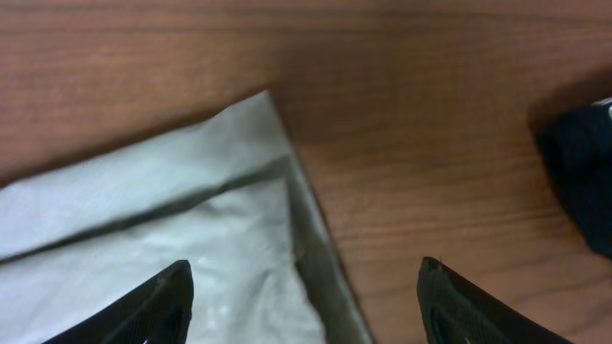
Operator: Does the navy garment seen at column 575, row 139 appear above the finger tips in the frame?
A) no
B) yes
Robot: B) yes
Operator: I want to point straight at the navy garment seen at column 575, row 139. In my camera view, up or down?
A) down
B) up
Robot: B) up
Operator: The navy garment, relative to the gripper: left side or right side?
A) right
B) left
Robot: A) right
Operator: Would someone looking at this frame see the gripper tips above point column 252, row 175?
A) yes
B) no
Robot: B) no
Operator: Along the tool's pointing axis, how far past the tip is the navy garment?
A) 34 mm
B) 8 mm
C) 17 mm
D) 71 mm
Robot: D) 71 mm
